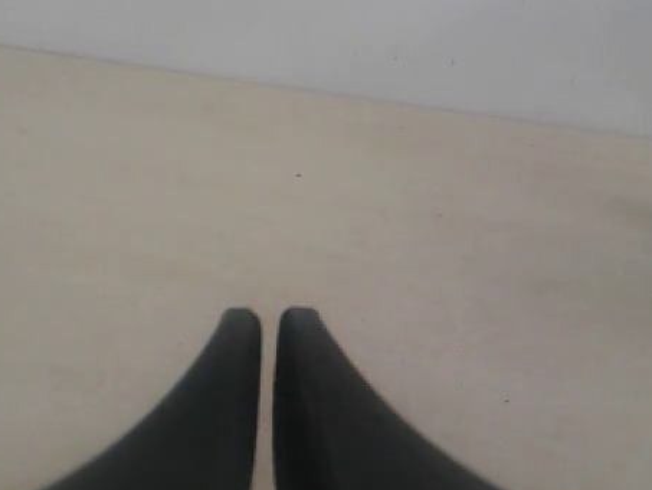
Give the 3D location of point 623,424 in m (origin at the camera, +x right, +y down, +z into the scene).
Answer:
(0.151, 0.091, 0.384)

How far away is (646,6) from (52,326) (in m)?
0.559

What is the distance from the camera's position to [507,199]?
563 mm

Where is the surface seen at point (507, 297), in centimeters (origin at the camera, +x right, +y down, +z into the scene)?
(11.3, 3.2, 45.8)

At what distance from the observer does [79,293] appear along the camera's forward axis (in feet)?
1.323

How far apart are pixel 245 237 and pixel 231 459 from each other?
0.404 metres

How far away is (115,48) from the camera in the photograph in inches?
26.08

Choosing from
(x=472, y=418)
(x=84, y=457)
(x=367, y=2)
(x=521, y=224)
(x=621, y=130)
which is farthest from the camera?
(x=621, y=130)

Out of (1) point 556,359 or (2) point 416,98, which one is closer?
(1) point 556,359

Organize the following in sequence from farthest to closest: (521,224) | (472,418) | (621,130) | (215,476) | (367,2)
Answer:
(621,130) > (367,2) > (521,224) > (472,418) > (215,476)

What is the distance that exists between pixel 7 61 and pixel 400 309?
46.3 centimetres

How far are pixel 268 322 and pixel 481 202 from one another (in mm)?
466

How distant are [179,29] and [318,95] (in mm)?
147

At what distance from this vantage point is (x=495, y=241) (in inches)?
20.16

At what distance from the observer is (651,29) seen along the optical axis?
0.647 metres

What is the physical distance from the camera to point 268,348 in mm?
107

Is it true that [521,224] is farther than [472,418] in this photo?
Yes

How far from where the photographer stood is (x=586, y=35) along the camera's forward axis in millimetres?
651

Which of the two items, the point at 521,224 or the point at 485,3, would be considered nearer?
the point at 521,224

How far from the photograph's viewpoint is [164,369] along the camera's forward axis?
36.5 cm

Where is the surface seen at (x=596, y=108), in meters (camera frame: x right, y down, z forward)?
(0.258, -0.131, 0.695)

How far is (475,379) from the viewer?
394 mm

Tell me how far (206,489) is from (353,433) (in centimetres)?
1.9
